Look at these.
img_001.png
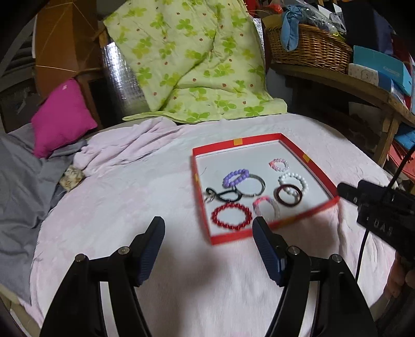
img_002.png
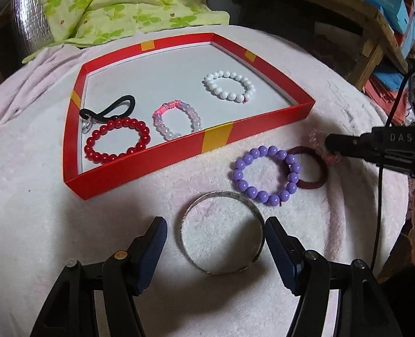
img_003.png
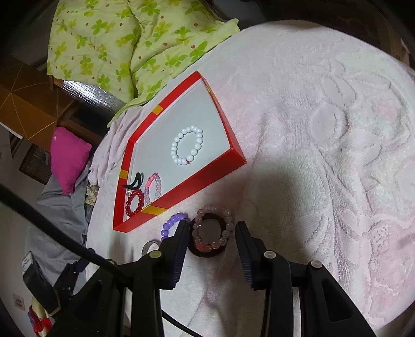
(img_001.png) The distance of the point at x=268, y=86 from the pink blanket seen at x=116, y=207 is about 109 cm.
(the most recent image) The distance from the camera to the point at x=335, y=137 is 11 cm.
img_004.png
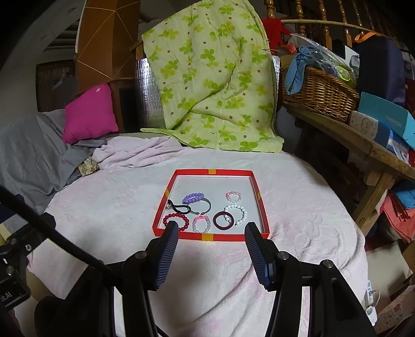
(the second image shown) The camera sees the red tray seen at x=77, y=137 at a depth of 15 cm.
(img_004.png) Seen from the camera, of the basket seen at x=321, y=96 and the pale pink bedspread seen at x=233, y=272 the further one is the basket.
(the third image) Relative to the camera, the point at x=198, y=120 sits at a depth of 24 cm.
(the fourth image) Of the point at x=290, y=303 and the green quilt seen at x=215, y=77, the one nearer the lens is the point at x=290, y=303.
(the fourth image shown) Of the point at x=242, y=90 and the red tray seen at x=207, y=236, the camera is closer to the red tray seen at x=207, y=236.
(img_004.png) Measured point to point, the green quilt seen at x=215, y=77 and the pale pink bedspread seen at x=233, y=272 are 98 cm apart.
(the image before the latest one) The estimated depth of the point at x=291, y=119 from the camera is 15 cm.
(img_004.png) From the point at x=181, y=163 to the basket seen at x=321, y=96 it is 72 cm.
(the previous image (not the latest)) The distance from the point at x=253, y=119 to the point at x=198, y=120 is 10 cm.
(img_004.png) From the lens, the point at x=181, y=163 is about 66 cm away.
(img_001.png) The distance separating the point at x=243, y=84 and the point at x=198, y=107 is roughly 30 cm.
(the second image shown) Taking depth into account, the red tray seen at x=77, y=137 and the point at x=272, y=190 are 20 cm apart.
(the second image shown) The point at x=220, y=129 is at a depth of 14 cm.
